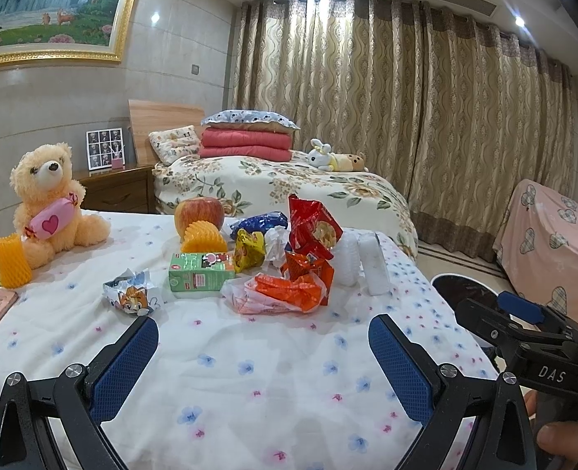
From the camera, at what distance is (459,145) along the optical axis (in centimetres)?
165.8

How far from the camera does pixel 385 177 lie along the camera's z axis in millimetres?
1957

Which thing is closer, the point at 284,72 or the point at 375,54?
the point at 375,54

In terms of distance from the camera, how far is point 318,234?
0.307m

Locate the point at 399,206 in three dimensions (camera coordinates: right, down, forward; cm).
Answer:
(49.1, -12.6, 105.4)

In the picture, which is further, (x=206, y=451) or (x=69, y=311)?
(x=69, y=311)

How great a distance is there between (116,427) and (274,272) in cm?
29.0

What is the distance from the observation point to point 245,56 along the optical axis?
2.040 meters

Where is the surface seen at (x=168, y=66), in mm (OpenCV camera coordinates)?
(-895, -1334, 1509)

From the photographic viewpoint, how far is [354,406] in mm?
173

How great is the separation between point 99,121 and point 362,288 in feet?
5.565

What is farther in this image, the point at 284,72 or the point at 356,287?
the point at 284,72

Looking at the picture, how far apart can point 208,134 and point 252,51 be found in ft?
4.331

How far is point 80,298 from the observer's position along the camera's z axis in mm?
232

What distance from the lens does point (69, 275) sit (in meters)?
0.269

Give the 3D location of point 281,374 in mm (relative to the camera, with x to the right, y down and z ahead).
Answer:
(-4, 123, 202)

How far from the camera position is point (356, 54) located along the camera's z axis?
1.733 m

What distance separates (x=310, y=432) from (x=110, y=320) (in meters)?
0.228

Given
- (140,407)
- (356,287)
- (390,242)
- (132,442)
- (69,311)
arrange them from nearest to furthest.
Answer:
(132,442) < (140,407) < (69,311) < (356,287) < (390,242)

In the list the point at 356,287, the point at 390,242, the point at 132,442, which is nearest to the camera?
the point at 132,442

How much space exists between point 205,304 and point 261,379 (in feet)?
0.398

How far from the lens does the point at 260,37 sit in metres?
1.942

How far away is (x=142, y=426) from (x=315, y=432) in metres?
0.131
